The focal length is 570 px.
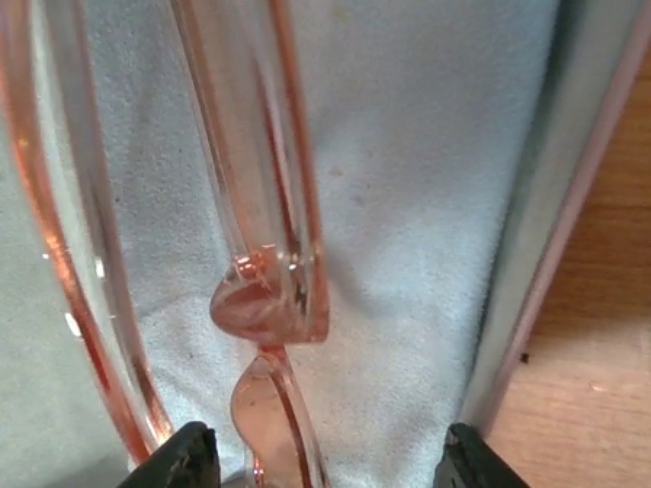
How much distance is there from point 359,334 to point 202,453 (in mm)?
33

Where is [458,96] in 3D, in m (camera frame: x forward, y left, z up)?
(0.076, -0.018, 0.020)

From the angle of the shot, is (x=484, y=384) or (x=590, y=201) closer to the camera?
(x=590, y=201)

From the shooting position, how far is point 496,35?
7.1cm

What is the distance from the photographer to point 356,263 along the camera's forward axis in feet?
0.30

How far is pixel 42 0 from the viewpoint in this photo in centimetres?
8.1

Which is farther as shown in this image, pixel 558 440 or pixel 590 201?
pixel 558 440

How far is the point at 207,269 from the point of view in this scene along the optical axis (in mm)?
102

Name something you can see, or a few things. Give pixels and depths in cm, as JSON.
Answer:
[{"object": "sunglasses", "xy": [278, 166], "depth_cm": 8.7}, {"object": "cloth", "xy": [436, 122], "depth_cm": 7.9}]

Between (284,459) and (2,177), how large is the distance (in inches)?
3.05

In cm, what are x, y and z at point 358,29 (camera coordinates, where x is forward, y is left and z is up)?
(7.5, -0.4, 2.8)

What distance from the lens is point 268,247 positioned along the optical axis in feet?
0.31

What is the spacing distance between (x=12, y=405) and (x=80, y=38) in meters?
0.08

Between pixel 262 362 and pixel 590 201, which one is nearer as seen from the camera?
pixel 590 201

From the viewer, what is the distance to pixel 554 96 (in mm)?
72

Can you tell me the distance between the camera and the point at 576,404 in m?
0.10

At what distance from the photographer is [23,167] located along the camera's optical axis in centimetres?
9.6

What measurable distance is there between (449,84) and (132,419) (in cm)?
10.3
